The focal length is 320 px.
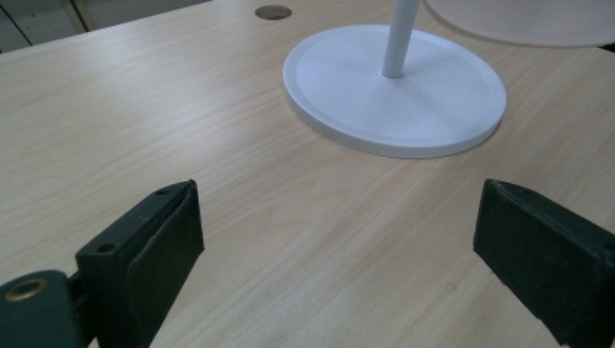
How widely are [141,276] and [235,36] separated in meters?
0.36

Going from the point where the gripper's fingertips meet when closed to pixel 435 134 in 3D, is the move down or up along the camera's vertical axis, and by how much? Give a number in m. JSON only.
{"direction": "up", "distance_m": 0.039}

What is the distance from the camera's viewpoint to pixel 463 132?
0.25m

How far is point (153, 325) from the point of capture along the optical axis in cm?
6.9

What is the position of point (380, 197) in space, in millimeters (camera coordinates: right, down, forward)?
(51, 16, 219)

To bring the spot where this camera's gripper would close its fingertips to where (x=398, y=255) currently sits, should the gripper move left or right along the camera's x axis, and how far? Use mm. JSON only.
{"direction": "right", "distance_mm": 45}

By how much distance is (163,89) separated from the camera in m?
0.30

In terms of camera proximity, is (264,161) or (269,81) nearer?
(264,161)

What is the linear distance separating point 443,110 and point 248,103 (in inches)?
6.71

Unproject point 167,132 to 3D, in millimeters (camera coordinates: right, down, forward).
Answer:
(-115, -34, 258)

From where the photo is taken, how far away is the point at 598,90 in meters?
0.32

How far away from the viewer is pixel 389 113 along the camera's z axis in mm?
263

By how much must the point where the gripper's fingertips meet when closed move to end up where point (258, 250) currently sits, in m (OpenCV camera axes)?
(-0.039, 0.039, 0.077)

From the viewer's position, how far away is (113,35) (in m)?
0.37

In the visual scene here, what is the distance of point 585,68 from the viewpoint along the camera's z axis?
34.3 centimetres

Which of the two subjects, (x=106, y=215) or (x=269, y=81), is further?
(x=269, y=81)

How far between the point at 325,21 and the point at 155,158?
28.7cm

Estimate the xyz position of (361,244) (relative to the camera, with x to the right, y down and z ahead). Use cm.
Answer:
(3.3, 4.3, 19.5)

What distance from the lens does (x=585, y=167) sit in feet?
0.80

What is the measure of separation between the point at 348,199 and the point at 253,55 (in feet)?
0.70

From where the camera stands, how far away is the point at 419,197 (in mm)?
220

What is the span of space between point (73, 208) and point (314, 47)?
259 mm

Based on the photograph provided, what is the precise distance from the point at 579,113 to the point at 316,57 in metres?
0.25

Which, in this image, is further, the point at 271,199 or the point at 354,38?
the point at 354,38

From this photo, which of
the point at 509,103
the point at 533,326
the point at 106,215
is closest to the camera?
the point at 533,326

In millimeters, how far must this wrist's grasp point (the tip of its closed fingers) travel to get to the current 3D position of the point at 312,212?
98

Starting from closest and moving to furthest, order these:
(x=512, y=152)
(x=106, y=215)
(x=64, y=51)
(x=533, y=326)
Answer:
1. (x=533, y=326)
2. (x=106, y=215)
3. (x=512, y=152)
4. (x=64, y=51)
